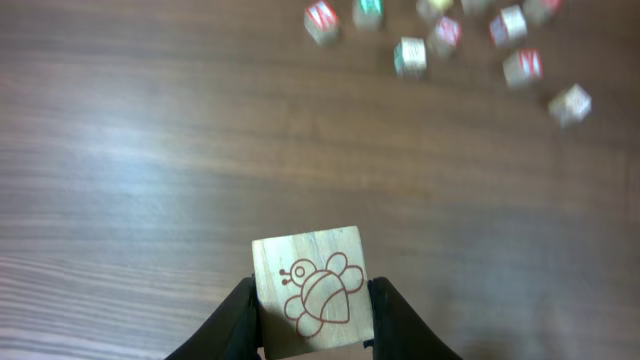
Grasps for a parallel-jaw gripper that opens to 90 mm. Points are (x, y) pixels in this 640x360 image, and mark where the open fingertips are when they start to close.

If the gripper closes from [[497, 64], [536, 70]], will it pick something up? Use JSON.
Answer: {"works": true}

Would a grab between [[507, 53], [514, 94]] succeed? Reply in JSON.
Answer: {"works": true}

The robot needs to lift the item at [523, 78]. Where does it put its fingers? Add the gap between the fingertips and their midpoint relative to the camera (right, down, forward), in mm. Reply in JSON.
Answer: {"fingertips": [[504, 57], [528, 89]], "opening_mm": 58, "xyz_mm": [281, -154, 462]}

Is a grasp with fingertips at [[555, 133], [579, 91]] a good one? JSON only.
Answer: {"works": true}

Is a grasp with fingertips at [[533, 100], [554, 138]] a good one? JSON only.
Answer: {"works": false, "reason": "misses"}

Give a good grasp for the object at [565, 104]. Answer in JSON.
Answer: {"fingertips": [[555, 91], [575, 128]]}

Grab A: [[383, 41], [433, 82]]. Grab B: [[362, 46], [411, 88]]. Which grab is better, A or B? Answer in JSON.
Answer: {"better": "A", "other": "slips"}

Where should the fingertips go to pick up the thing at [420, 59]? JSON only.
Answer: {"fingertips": [[393, 49], [419, 79]]}

